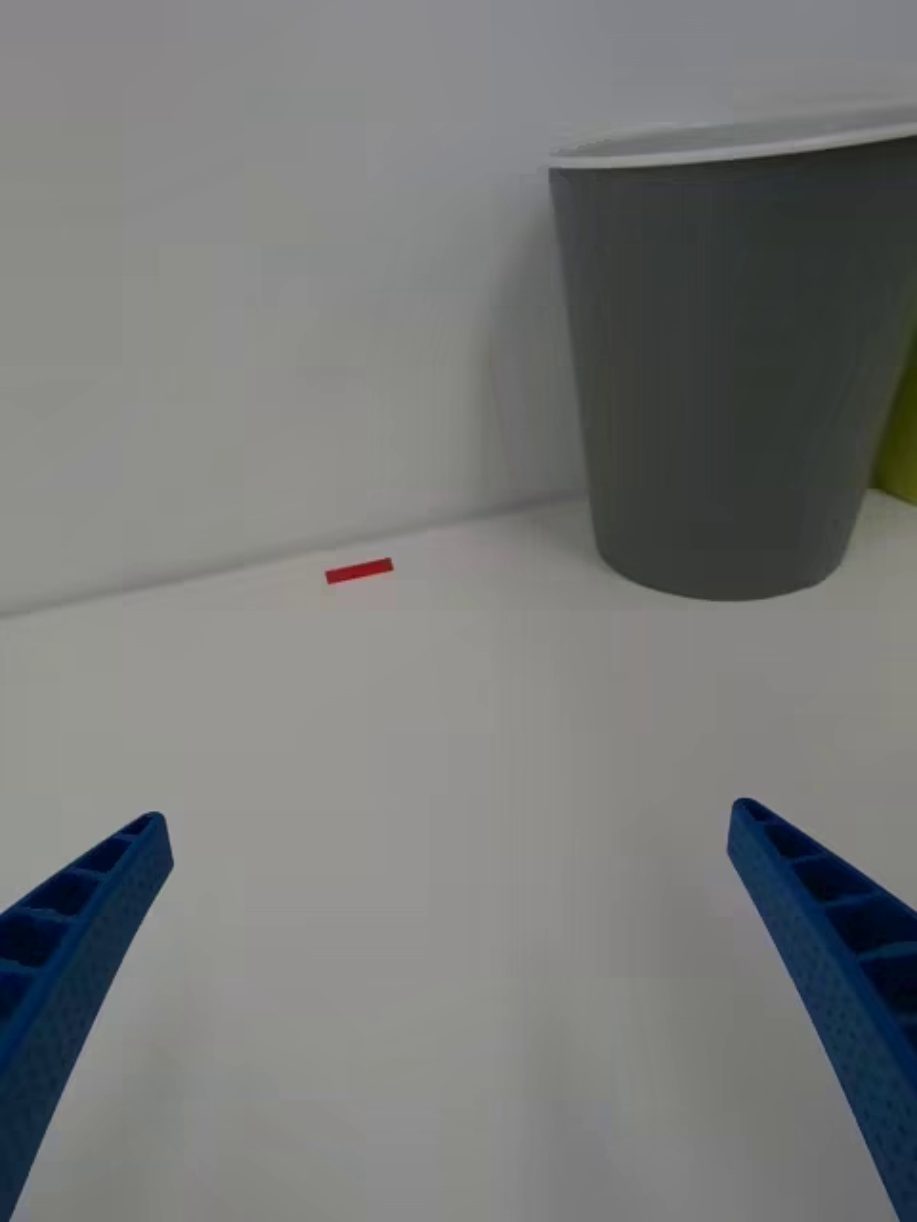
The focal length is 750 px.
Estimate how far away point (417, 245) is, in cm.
44.7
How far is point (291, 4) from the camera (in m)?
0.375
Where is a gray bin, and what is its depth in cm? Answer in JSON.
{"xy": [740, 346], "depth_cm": 34.4}
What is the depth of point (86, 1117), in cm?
24.1
